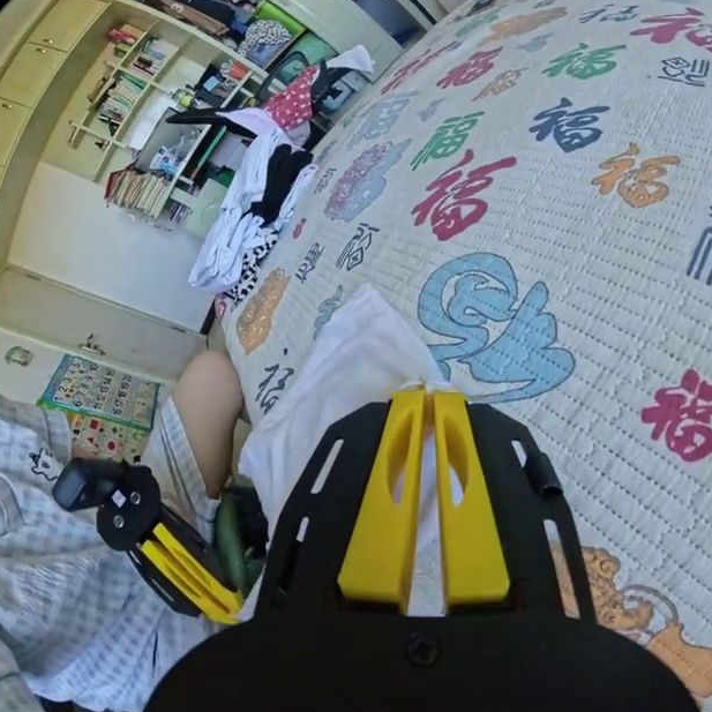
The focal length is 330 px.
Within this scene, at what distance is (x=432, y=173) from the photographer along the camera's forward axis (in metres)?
0.35

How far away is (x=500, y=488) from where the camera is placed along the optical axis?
0.230 feet

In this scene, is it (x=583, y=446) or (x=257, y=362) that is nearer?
(x=583, y=446)

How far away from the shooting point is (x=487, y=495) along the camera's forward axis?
69 mm

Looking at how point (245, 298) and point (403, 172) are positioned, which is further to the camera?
point (245, 298)

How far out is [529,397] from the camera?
18.4cm

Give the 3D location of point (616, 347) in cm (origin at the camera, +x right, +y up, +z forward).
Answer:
(15.1, 1.0, 15.0)

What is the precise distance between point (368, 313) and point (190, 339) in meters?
2.94

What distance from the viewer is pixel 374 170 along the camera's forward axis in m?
0.48

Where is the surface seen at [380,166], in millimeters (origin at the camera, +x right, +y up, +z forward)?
(26, 293, 465)

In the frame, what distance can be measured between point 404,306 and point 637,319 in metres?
0.20

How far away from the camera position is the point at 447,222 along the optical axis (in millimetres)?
297

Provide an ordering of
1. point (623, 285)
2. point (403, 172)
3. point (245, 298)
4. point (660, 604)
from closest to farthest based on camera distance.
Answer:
1. point (660, 604)
2. point (623, 285)
3. point (403, 172)
4. point (245, 298)

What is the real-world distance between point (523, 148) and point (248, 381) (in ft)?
1.66

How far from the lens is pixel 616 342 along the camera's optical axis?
5.94 inches

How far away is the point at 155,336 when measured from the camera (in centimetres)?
248.1

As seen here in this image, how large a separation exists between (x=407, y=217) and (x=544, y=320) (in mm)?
217

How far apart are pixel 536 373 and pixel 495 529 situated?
0.503 feet

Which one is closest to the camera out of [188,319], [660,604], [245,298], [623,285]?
[660,604]

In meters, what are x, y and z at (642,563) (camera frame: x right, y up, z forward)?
(0.141, -0.102, 0.097)

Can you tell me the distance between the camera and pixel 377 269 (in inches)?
14.02

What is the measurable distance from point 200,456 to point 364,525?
0.59 m

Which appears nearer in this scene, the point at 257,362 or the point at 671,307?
the point at 671,307
